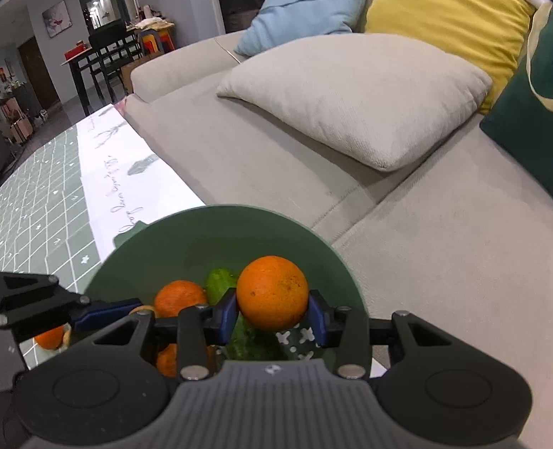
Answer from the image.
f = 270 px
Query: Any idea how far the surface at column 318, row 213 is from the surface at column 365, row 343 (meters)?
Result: roughly 0.233 m
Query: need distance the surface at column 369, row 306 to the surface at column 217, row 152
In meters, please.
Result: roughly 0.302 m
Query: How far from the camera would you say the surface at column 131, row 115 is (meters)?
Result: roughly 0.626 m
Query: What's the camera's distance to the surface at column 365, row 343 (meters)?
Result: roughly 0.068 m
